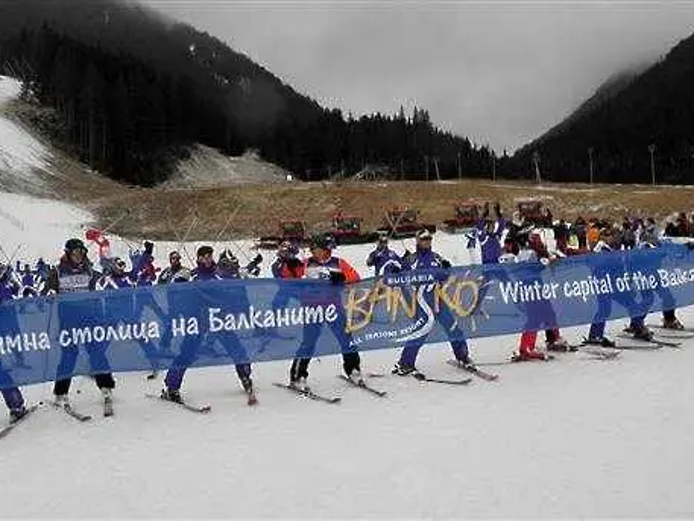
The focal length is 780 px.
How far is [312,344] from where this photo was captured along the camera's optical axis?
954cm

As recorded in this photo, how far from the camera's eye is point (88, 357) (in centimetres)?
882

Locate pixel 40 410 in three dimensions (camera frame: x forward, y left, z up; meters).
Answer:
(8.90, 3.52, -1.72)

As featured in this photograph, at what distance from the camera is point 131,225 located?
1905 inches

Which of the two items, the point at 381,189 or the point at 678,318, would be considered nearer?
the point at 678,318

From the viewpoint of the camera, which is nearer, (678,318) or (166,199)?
(678,318)

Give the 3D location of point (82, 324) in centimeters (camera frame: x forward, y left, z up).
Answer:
(882, 300, -72)

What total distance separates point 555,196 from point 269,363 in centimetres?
4064

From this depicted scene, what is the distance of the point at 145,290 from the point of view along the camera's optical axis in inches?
358

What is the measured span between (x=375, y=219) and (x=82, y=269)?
38.4 m

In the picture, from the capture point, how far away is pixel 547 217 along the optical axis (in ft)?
122

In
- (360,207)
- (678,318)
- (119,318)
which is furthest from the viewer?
(360,207)

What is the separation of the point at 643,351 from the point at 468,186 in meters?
44.2

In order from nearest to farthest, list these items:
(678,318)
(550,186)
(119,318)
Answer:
(119,318) → (678,318) → (550,186)

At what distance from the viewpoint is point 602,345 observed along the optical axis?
11352 mm

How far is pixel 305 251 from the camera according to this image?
34.3m

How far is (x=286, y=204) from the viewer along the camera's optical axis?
52003 mm

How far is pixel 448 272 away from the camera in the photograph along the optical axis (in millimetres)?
10352

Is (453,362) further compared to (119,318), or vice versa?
(453,362)

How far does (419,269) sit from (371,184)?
4665cm

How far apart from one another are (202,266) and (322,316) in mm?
1619

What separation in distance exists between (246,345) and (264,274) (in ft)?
64.4

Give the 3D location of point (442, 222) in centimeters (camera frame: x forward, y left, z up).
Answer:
(4475, -547, 217)
